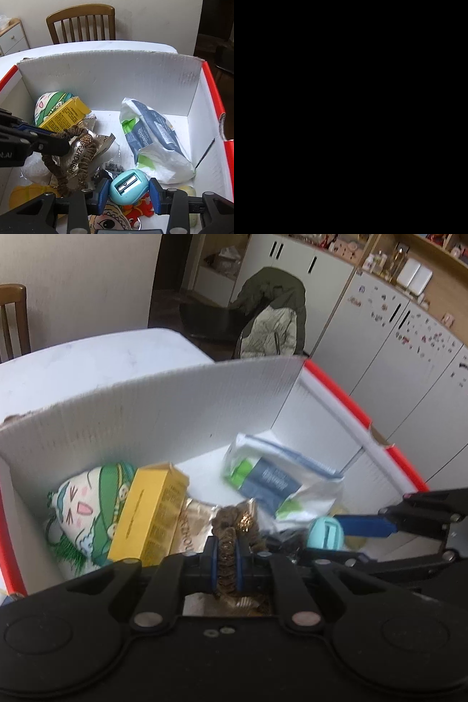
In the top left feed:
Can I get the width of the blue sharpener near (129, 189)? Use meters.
0.035 meters
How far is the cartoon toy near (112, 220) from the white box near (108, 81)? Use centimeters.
18.0 centimeters
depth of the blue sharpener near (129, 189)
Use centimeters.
13.3 centimeters
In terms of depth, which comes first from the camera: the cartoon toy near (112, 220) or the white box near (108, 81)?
the cartoon toy
